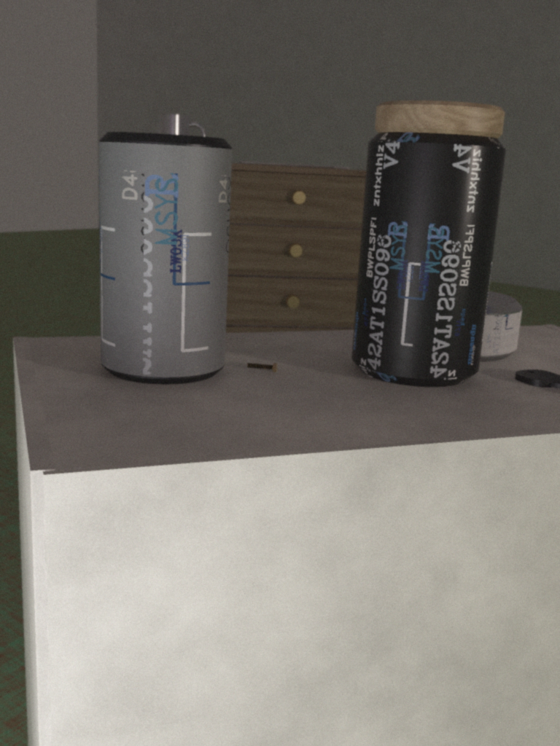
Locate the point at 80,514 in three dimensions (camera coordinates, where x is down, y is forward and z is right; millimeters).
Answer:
(52, 287, -73)

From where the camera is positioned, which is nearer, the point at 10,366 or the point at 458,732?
the point at 458,732

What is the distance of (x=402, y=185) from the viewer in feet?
1.28

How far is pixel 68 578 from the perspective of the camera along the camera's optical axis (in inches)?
11.48

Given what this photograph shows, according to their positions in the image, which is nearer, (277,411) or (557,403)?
(277,411)

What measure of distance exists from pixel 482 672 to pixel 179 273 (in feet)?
0.80

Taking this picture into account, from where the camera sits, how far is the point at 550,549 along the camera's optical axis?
37.1cm

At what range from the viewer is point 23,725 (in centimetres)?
74.4

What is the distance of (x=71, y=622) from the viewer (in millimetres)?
297

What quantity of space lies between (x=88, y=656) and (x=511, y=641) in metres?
0.20

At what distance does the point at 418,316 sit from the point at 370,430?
0.284ft

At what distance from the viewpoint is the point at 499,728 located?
0.39 metres

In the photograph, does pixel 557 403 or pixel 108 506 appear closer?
pixel 108 506

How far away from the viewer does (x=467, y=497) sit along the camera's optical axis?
1.135 ft

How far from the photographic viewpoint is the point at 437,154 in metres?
0.38

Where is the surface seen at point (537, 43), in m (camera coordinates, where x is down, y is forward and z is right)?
(-1.553, 3.677, 1.213)

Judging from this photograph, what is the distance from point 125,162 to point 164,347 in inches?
3.56

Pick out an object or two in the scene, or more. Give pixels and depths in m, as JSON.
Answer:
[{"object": "key", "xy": [538, 378], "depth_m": 0.434}, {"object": "can", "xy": [163, 256], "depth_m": 0.376}]
